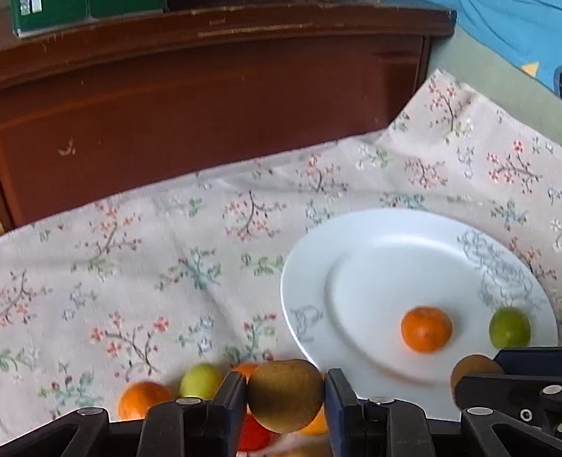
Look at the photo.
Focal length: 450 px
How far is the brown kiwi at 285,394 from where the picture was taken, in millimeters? 140 mm
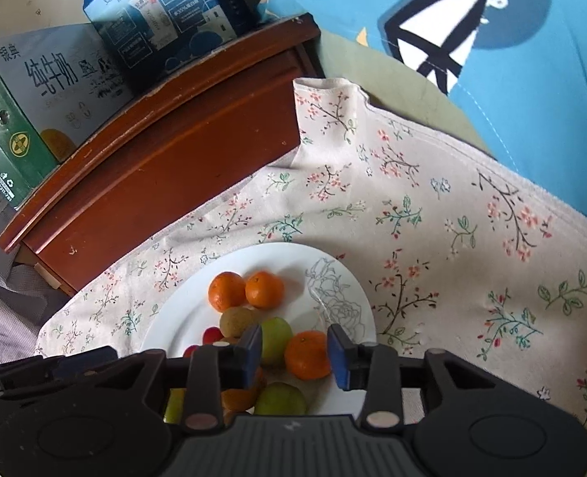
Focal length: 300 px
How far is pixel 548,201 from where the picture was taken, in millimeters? 104 mm
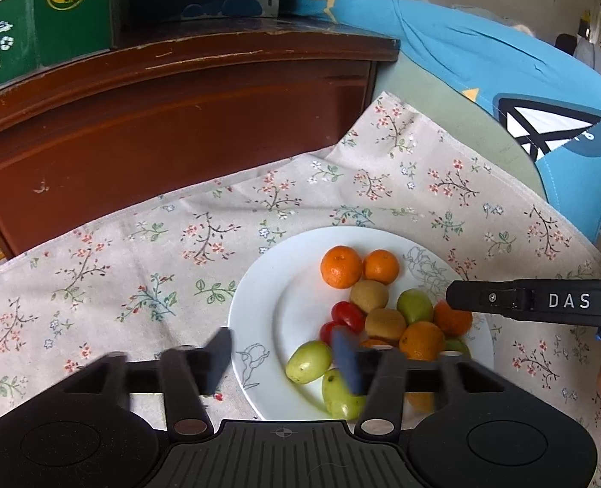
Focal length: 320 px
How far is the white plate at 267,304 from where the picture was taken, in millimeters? 225 mm
